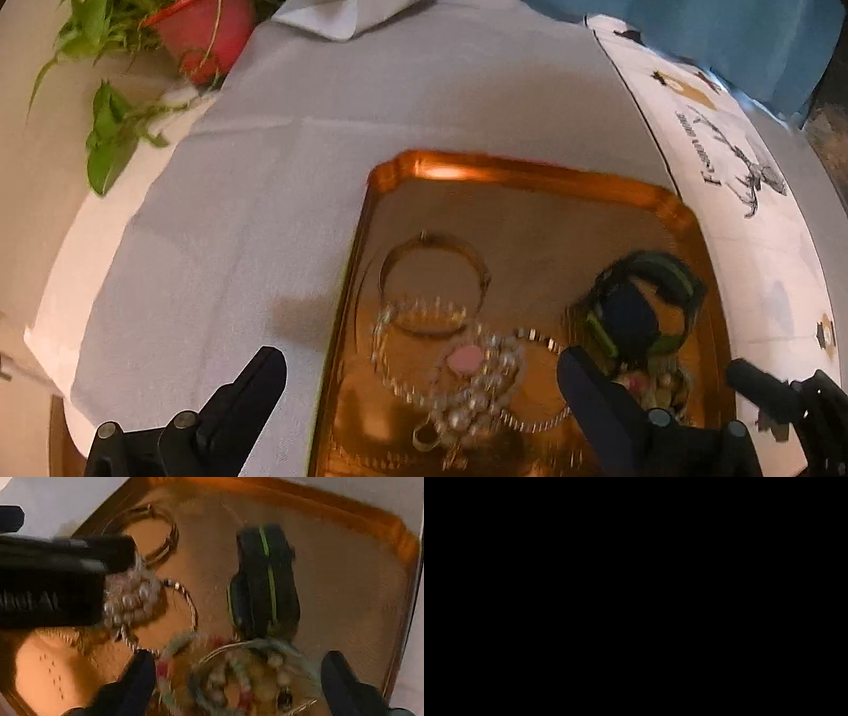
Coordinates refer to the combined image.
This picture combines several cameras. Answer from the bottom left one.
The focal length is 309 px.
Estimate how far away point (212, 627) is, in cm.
18.6
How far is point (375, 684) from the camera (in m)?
0.153
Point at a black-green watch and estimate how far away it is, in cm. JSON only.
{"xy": [264, 579], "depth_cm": 13.5}
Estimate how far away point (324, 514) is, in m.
0.236
